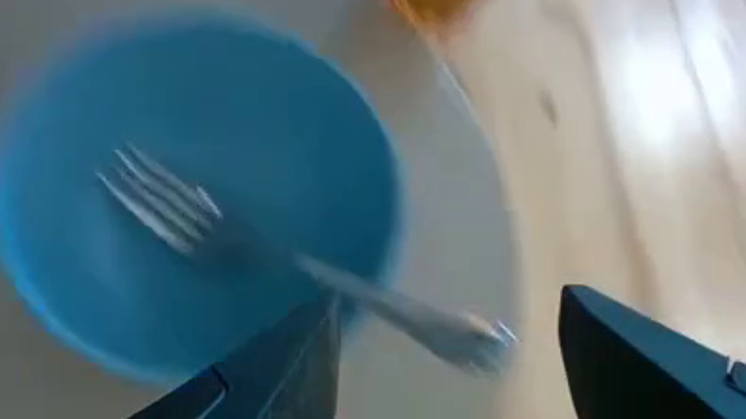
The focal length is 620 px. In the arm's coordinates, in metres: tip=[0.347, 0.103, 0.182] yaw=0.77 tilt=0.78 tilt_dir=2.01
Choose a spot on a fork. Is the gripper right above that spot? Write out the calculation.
Fork: pixel (171, 205)
Going straight down, the gripper lands at: (297, 401)
Gap right in the picture ≈ -0.064 m
Gap up in the picture ≈ 0.082 m
Picture right, in the arm's axes = (cos(yaw), sin(yaw)) = (cos(0.77), sin(0.77)) = (0.718, 0.696)
Picture up, in the arm's axes = (-sin(yaw), cos(yaw)) = (-0.696, 0.718)
Move = gap right × picture right + gap up × picture up = -0.064 × (0.718, 0.696) + 0.082 × (-0.696, 0.718) = (-0.103, 0.014) m
Goal = tip + move = (0.347, 0.103) + (-0.103, 0.014) = (0.244, 0.117) m
Distance to move = √((-0.103)² + 0.014²) = 0.104 m
Lined up (within 0.02 m)? 0.104 ≥ 0.02, so no
